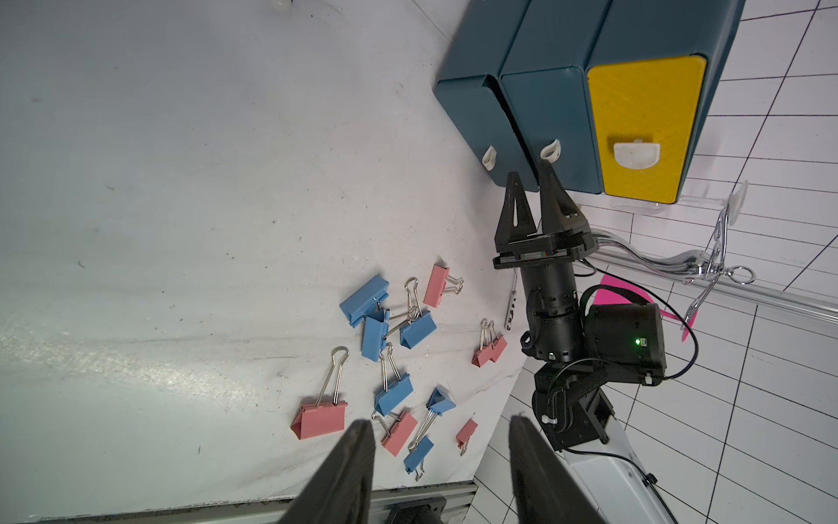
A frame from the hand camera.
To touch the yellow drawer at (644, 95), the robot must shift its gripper 5.8 inches to the right, 3.7 inches up and 6.7 inches forward.
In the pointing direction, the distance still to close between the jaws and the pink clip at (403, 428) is 8.2 inches.
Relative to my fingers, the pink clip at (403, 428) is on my left.
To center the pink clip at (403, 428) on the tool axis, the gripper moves 1.7 inches to the left and 11.5 inches down.
